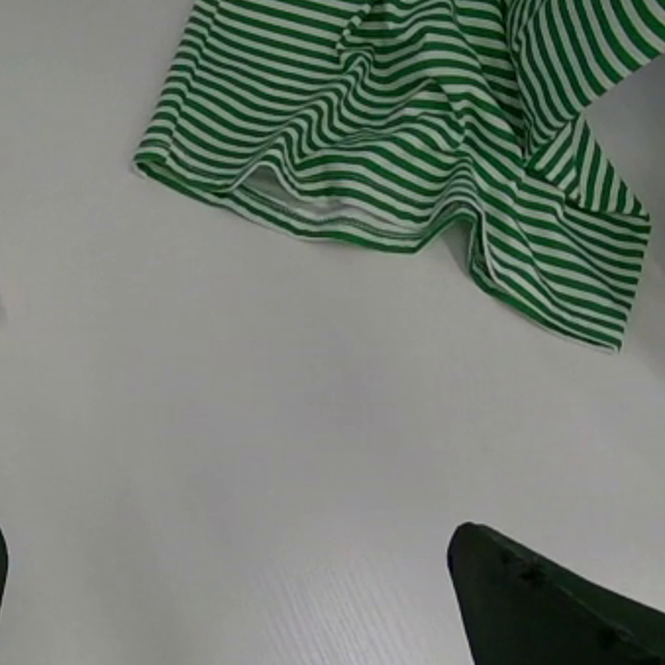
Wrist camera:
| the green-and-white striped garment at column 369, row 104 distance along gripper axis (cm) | 37.4 |
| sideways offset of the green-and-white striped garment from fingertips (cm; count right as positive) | 7.6 |
